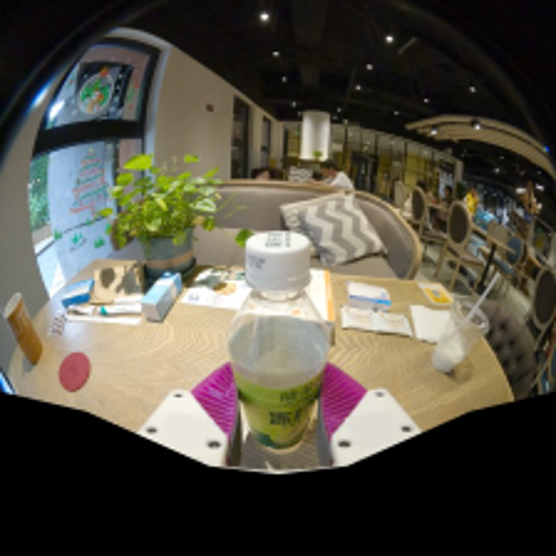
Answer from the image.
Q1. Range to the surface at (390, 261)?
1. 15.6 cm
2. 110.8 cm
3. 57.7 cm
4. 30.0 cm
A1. 2

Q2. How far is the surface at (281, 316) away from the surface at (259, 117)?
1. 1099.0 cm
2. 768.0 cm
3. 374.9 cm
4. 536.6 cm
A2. 4

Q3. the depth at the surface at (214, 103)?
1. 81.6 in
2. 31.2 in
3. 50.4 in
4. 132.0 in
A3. 1

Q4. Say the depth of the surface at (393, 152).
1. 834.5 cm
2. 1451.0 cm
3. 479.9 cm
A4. 3

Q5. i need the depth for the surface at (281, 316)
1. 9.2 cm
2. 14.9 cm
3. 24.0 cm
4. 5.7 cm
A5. 1

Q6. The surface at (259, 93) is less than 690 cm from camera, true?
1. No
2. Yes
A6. 2

